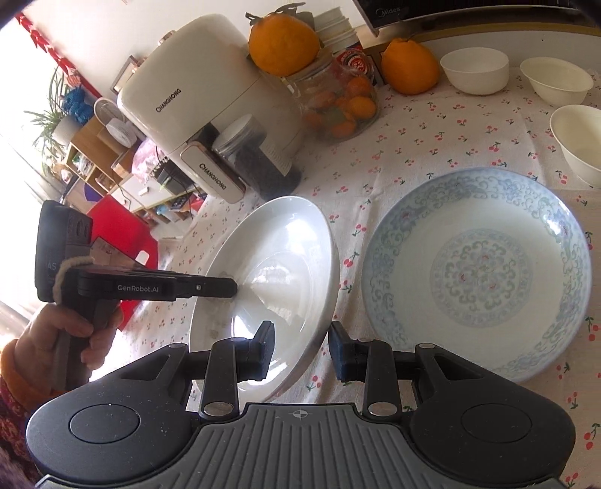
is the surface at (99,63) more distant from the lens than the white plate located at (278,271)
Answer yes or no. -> Yes
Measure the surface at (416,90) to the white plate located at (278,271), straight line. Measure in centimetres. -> Straight line: 37.3 centimetres.
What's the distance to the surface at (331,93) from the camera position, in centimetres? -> 35.9 centimetres or so.
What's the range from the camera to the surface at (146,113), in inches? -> The surface at (146,113) sits about 13.5 inches away.
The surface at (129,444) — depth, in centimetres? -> Estimated at 3.9 centimetres.
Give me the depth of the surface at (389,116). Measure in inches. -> I'd estimate 14.4 inches.
